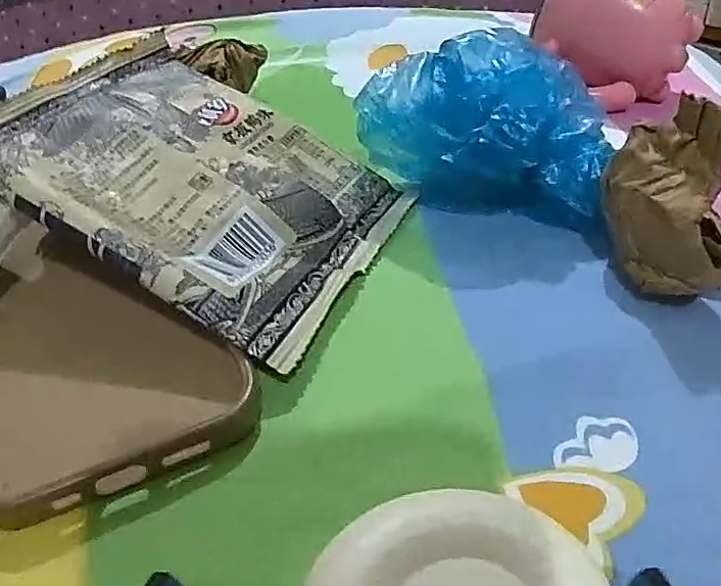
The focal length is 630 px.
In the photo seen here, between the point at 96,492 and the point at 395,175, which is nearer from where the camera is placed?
the point at 96,492

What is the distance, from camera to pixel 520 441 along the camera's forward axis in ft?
0.46

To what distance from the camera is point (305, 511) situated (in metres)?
0.13

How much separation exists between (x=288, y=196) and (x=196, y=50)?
9.7cm

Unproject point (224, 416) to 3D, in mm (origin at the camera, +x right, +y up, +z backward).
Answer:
(-30, -27, -136)

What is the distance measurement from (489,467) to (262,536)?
2.07 inches

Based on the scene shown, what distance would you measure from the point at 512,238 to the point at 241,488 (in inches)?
4.70

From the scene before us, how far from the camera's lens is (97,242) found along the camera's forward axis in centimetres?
15.2

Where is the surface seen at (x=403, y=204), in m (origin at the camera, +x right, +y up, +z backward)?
(0.014, 0.030, -0.213)

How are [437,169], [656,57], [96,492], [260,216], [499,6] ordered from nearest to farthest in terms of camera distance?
[96,492] → [260,216] → [437,169] → [656,57] → [499,6]

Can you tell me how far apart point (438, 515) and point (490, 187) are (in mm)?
122

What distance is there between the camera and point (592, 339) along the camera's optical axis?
16.7 cm

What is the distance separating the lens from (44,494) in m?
0.12

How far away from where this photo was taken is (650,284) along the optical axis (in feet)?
0.56

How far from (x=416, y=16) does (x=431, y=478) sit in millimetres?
320

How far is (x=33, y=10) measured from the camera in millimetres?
899

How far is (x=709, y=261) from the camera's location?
0.16m

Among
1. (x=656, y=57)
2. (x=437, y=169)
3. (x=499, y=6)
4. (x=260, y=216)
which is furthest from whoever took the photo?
(x=499, y=6)

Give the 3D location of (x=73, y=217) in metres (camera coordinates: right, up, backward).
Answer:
(-0.076, 0.022, -0.155)

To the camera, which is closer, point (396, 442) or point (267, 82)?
point (396, 442)

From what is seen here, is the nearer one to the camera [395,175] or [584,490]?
[584,490]

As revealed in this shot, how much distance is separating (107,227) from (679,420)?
15.6 cm

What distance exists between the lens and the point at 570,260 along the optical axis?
0.635 ft
